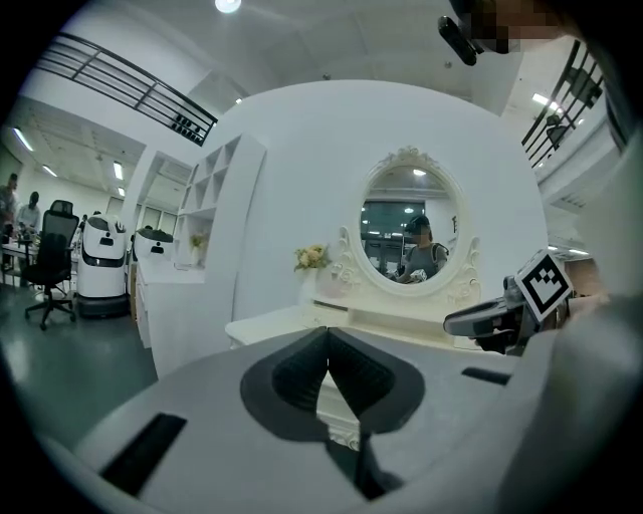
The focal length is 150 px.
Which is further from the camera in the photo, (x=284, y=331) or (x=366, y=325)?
(x=366, y=325)

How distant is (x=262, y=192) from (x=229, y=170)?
0.283m

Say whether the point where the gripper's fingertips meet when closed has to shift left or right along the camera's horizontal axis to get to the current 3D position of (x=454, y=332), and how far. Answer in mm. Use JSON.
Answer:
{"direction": "right", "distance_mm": 198}

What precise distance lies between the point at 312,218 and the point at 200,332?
102.3cm

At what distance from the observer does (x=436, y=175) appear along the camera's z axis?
576 mm

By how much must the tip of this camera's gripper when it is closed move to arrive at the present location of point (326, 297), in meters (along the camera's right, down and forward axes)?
(0.001, 0.119, 0.493)

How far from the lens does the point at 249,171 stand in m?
1.011

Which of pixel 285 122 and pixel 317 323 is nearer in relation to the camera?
pixel 317 323

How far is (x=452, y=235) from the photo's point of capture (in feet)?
1.791

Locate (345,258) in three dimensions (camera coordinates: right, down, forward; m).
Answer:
(0.097, 0.015, 0.688)

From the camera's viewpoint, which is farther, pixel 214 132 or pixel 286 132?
pixel 214 132

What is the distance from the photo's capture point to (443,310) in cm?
49.4

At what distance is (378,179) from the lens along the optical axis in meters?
0.682

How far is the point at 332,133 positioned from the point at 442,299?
1.140 meters

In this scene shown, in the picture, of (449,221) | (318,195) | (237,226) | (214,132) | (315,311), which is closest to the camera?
(315,311)

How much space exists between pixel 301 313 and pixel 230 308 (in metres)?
0.781

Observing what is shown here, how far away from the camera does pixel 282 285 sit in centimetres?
85.3

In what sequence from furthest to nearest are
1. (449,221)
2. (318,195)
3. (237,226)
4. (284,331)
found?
(237,226) → (318,195) → (449,221) → (284,331)

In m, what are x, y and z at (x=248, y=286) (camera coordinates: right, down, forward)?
(-0.515, 0.215, 0.964)

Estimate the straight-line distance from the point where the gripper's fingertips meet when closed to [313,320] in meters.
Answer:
0.400

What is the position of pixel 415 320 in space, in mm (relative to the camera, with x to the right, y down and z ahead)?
(364, 262, 523)

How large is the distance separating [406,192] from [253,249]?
976 mm

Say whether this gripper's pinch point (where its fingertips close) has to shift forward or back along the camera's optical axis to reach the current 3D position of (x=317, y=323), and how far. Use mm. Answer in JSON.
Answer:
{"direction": "forward", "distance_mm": 356}

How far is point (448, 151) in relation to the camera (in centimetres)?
54.0

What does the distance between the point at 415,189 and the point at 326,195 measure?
465 mm

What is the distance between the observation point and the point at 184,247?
3.670 feet

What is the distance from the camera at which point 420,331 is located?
19.82 inches
